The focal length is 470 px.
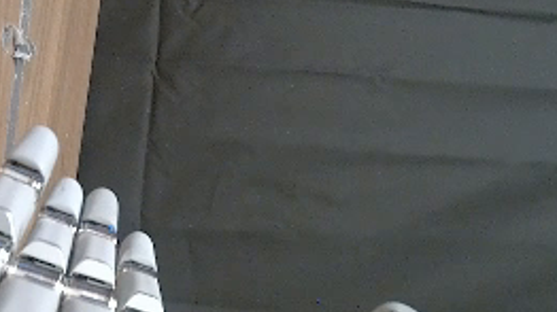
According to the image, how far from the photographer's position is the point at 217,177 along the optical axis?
626 millimetres

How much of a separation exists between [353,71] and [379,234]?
0.198 m

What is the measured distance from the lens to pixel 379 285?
0.671m

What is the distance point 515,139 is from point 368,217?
0.677 ft

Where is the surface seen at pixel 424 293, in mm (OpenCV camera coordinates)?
(186, 175, 686)

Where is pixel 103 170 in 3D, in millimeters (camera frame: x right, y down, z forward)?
(-227, 15, 591)

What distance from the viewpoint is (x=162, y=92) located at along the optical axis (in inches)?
24.30

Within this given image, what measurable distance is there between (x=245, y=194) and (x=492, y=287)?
0.349m

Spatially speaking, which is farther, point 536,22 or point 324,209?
point 536,22

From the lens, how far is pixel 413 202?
69.0 centimetres

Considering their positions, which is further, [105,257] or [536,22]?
[536,22]

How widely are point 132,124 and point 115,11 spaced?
13.2 cm

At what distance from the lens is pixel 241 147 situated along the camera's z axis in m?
0.637

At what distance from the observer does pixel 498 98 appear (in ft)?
2.388

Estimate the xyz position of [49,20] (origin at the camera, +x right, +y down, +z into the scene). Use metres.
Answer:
(-0.193, -0.108, 0.391)

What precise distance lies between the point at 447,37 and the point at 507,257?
0.277 m

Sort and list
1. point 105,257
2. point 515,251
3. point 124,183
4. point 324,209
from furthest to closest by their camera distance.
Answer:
1. point 515,251
2. point 324,209
3. point 124,183
4. point 105,257

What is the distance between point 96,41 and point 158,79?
0.091 metres

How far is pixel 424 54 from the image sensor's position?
70.7 cm

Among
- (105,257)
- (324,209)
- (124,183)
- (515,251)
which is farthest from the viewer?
(515,251)

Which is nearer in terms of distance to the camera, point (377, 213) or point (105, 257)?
point (105, 257)

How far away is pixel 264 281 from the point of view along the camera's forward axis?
632mm

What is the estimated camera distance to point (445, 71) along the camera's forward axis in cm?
71.2
